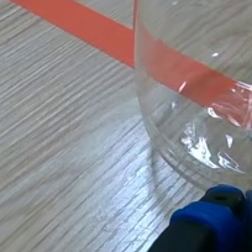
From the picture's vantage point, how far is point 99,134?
195mm

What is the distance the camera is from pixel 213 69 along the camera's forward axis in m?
0.222

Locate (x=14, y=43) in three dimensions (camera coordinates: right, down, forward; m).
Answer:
(-0.050, -0.037, 0.241)

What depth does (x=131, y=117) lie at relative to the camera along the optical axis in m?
0.199

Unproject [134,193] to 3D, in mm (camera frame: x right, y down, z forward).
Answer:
(3, 24, 174)

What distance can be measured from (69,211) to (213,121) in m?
0.086

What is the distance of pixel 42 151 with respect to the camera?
0.192 meters

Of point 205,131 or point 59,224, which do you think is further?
point 205,131

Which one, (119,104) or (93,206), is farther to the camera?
(119,104)

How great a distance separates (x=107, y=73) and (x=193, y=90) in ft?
0.128

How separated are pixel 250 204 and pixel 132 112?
2.84 inches

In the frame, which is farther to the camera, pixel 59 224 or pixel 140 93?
pixel 140 93

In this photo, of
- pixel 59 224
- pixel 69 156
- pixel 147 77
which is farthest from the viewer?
pixel 147 77

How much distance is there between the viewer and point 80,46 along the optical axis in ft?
0.767

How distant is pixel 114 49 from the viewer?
0.752 feet

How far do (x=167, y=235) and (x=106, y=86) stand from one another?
0.334 feet

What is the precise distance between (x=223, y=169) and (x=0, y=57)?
112 mm

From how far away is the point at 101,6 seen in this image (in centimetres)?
25.4

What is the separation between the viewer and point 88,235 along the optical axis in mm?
164

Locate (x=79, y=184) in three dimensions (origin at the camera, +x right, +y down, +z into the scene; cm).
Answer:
(-1.6, 2.1, 17.9)

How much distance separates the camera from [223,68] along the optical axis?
223mm

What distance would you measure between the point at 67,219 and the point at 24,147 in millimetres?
39

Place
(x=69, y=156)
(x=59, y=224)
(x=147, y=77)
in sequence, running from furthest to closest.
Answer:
(x=147, y=77) → (x=69, y=156) → (x=59, y=224)
